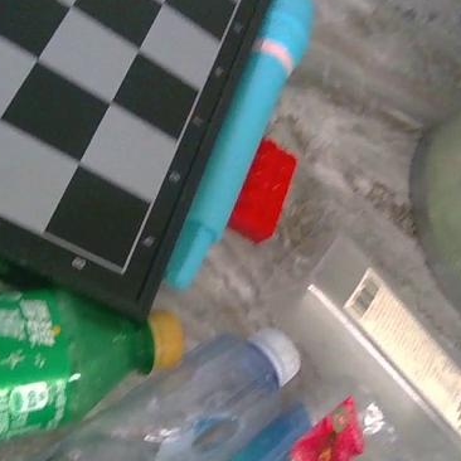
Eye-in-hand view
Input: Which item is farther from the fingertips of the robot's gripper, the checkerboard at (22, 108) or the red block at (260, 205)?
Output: red block
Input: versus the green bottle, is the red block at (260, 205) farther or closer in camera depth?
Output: farther
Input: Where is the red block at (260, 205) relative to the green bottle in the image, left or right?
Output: right
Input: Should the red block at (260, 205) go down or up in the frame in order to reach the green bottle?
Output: down
